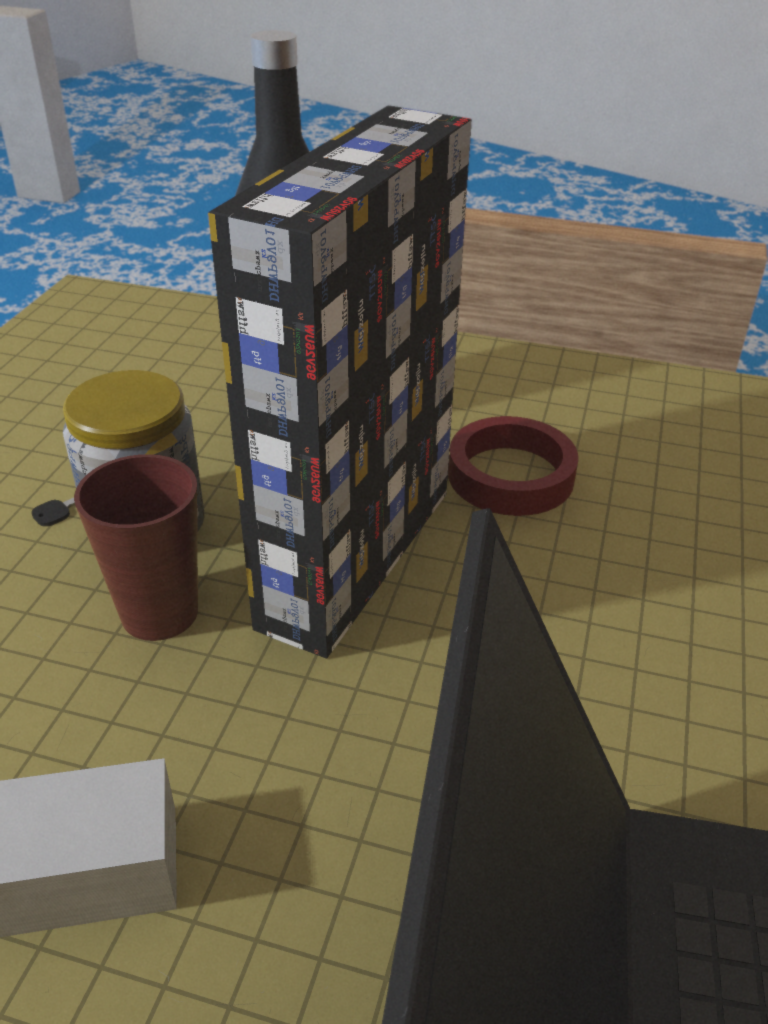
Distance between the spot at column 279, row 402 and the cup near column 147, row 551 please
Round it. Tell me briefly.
Roughly 13 cm in a straight line.
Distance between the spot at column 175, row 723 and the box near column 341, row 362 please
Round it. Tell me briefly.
approx 24 cm
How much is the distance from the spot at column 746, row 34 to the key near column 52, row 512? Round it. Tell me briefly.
272 cm or so.
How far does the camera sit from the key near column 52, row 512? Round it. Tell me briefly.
71 cm or so.
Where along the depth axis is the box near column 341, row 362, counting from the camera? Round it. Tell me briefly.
That's 49 cm.
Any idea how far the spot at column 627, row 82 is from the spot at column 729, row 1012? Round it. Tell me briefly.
About 304 cm.
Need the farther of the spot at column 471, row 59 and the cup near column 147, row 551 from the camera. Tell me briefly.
The spot at column 471, row 59 lies farther out.
